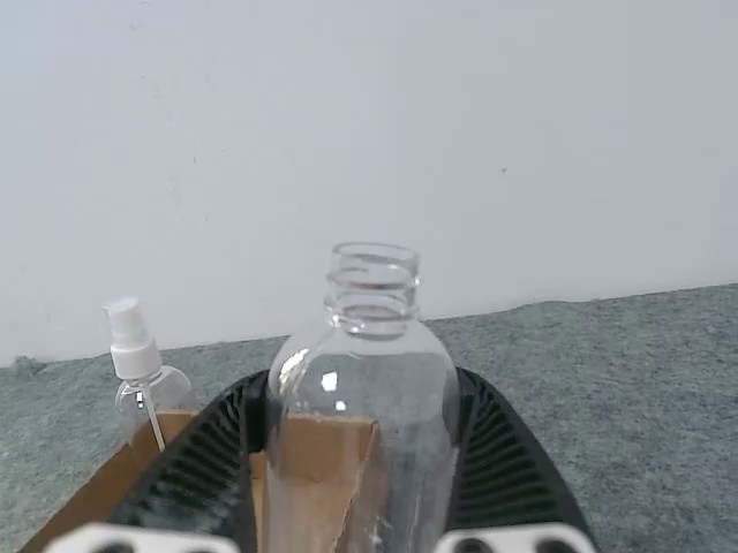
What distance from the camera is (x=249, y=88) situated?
39.7 centimetres

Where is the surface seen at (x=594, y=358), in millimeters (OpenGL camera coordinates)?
(163, -62, -396)

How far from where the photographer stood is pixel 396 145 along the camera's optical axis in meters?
0.419

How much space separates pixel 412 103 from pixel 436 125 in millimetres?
26

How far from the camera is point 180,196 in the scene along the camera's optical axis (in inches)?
17.38

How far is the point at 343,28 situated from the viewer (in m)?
0.378

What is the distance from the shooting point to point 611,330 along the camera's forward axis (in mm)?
423

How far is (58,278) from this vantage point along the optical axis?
483mm

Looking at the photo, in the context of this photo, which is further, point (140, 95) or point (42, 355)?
point (42, 355)

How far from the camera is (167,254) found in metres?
0.470

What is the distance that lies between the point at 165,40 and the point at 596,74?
0.322m

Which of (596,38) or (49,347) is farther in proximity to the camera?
(49,347)

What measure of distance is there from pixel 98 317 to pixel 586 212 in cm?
46.5

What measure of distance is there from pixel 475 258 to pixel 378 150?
0.426 ft

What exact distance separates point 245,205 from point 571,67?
11.11 inches

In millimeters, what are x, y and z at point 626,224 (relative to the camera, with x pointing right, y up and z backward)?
(212, 46, -448)

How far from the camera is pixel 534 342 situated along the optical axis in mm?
428

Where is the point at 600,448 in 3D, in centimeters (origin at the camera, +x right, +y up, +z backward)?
(13.5, -10.5, -31.9)

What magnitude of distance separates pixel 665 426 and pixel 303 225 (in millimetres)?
309

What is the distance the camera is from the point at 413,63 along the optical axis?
0.390 m

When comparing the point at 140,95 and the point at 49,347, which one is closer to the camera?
the point at 140,95
